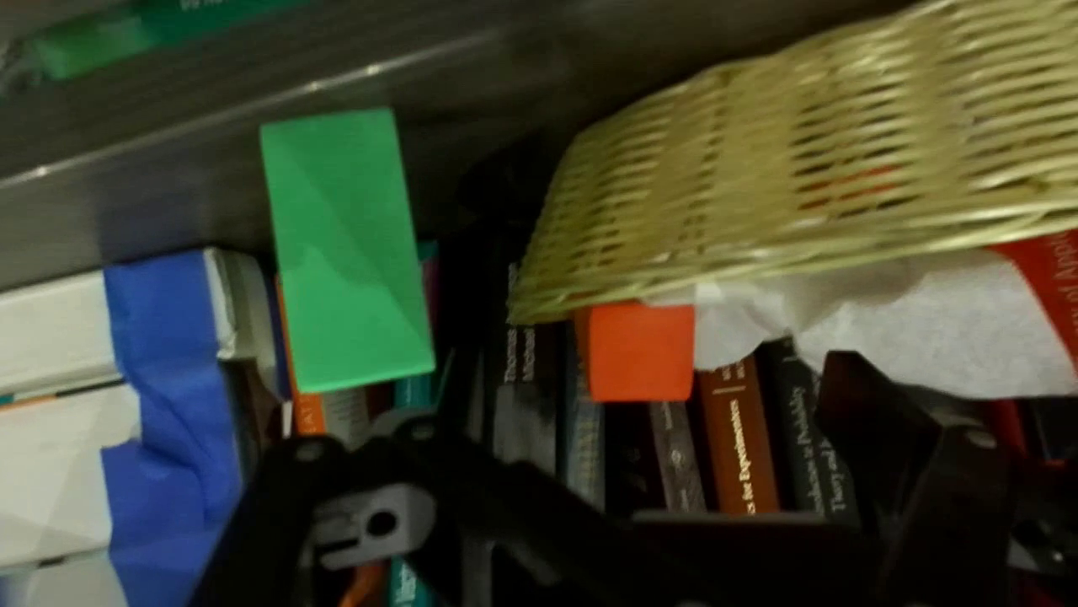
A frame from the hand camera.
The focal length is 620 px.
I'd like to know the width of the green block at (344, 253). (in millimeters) Something like 37 mm.
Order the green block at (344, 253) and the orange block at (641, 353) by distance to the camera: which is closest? Pretty sure it's the green block.
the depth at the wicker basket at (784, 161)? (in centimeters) About 16.1 cm.
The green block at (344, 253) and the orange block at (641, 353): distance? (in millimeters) Somewhere around 103 mm.
